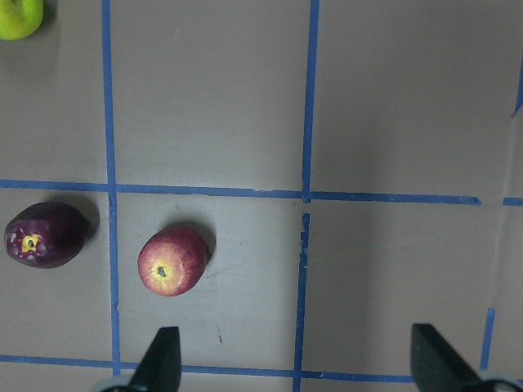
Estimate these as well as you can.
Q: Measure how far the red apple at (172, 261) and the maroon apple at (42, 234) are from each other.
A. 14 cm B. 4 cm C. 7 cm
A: A
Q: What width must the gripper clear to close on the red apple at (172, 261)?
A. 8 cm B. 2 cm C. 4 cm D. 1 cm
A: A
